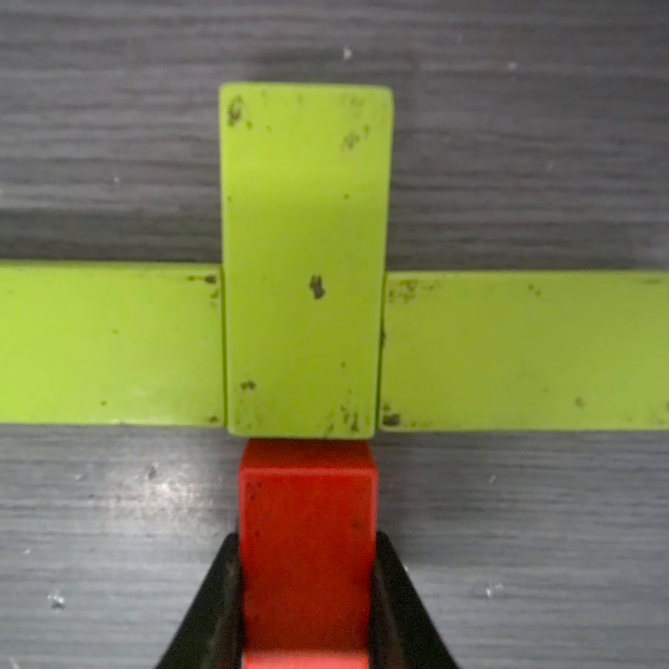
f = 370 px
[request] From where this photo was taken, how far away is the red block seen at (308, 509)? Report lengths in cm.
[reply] Estimated at 8 centimeters.
